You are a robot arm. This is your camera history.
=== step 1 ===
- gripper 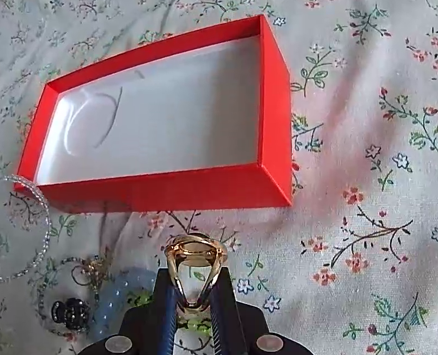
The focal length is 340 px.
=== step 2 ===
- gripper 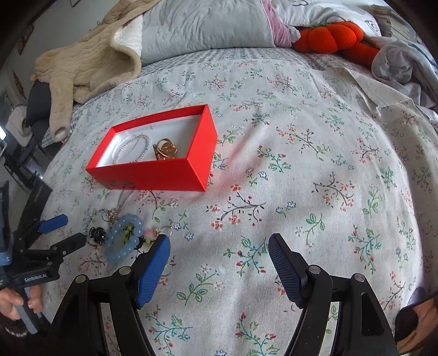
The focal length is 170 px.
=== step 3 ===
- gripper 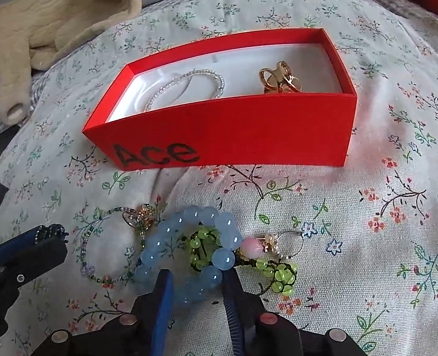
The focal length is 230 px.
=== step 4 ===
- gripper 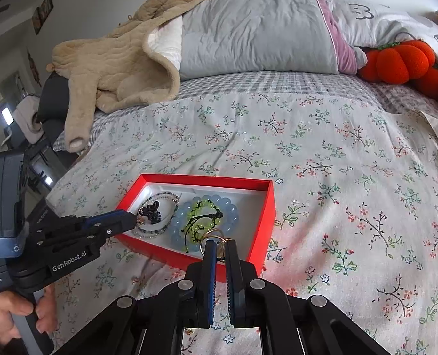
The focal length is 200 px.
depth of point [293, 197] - 9.0 inches
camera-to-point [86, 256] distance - 4.6 inches
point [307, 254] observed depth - 6.8 inches
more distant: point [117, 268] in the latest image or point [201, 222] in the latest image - point [117, 268] in the latest image
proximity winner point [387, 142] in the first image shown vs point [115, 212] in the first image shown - point [387, 142] in the first image shown
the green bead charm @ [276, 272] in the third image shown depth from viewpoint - 4.2 inches
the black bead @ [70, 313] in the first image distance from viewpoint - 8.0 inches
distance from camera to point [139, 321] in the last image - 2.2 inches
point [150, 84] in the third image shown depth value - 7.6 inches
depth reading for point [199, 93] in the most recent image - 19.7 inches
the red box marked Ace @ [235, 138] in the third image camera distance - 5.3 inches
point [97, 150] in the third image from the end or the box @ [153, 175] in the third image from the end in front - the box @ [153, 175] in the third image from the end
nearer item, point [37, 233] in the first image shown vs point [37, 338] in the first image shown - point [37, 338] in the first image shown
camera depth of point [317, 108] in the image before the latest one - 4.0 inches
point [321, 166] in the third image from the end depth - 7.1 inches
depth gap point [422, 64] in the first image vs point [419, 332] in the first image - 2.1 inches
